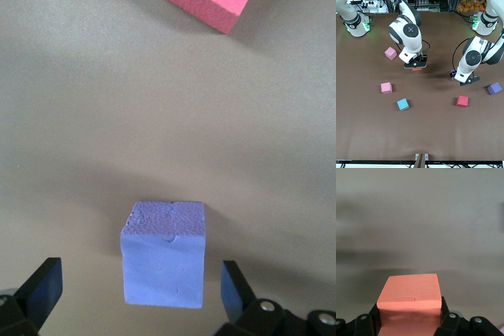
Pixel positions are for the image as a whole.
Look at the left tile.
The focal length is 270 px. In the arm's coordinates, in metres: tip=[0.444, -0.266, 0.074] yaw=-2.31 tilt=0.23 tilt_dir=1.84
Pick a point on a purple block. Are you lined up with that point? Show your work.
Purple block: at (164, 253)
Where the gripper would land: (148, 251)
Error right in the image ≈ 0.011 m
Error up in the image ≈ -0.001 m
Image right, in the arm's axes = (cos(yaw), sin(yaw)) = (cos(-2.31), sin(-2.31)) = (-0.674, -0.739)
Image up, in the arm's axes = (-sin(yaw), cos(yaw)) = (0.739, -0.674)
Move = error right × image right + error up × image up = 0.011 × (-0.674, -0.739) + (-0.001) × (0.739, -0.674) = (-0.008, -0.007) m
Goal = tip + move = (0.444, -0.266) + (-0.008, -0.007) = (0.436, -0.273) m
Length of the move = √((-0.008)² + (-0.007)²) = 0.011 m
Lined up (within 0.02 m)? 0.011 < 0.02, so yes
